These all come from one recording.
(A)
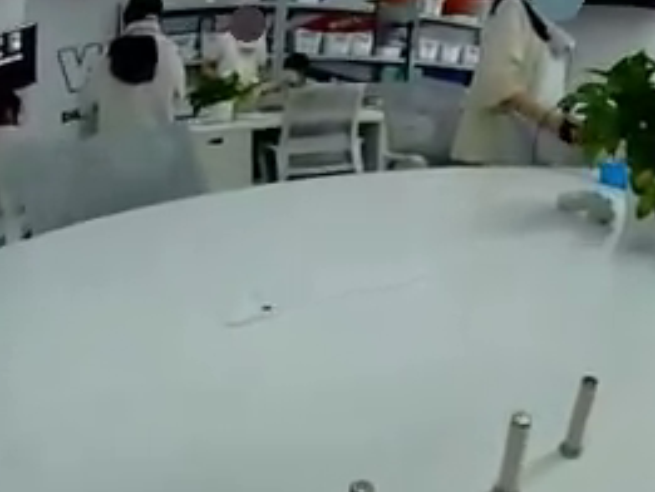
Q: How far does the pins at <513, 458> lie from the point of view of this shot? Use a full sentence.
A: The pins at <513, 458> sit 26.3 centimeters from the camera.
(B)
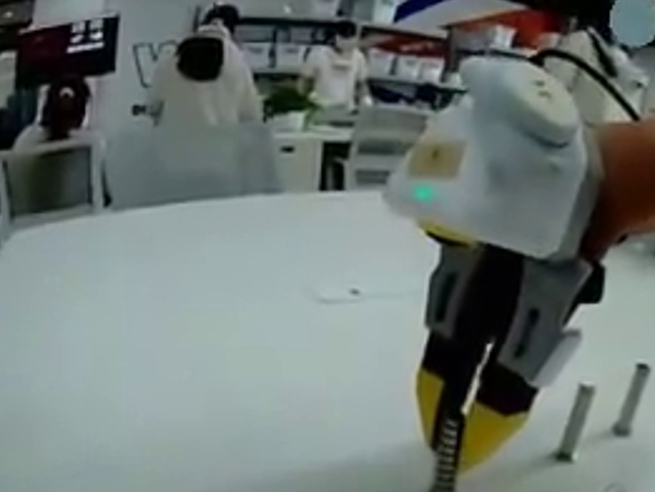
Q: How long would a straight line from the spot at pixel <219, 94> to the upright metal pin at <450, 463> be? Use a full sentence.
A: The straight-line distance between the spot at pixel <219, 94> and the upright metal pin at <450, 463> is 250.1 centimeters.
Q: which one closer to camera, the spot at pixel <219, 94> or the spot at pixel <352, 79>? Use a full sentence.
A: Out of the spot at pixel <219, 94> and the spot at pixel <352, 79>, closest to the camera is the spot at pixel <219, 94>.
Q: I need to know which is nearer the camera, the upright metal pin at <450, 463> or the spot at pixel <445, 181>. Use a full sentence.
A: Of the upright metal pin at <450, 463> and the spot at pixel <445, 181>, the camera is closer to the spot at pixel <445, 181>.
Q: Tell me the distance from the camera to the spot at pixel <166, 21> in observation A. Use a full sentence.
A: The distance from the camera to the spot at pixel <166, 21> in observation A comes out to 509.7 centimeters.
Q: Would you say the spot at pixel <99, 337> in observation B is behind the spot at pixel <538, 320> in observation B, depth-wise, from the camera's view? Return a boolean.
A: true
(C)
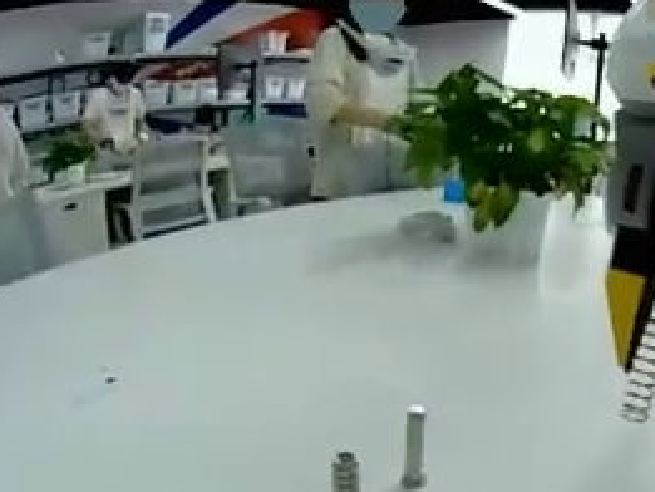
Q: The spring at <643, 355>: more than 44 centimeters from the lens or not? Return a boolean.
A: false
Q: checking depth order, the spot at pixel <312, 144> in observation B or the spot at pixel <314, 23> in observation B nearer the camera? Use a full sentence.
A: In the comparison between the spot at pixel <312, 144> in observation B and the spot at pixel <314, 23> in observation B, the closer to the camera is the spot at pixel <312, 144> in observation B.
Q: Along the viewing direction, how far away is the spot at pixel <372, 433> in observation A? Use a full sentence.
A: The spot at pixel <372, 433> in observation A appears at a camera distance of 34.5 centimeters.
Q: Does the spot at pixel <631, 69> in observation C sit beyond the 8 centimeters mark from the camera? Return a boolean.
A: true
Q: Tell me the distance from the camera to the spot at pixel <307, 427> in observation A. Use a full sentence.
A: Along the camera's viewing axis, the spot at pixel <307, 427> in observation A is 35.5 centimeters out.
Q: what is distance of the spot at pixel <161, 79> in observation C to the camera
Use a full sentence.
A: The estimated depth of the spot at pixel <161, 79> in observation C from the camera is 551.1 centimeters.
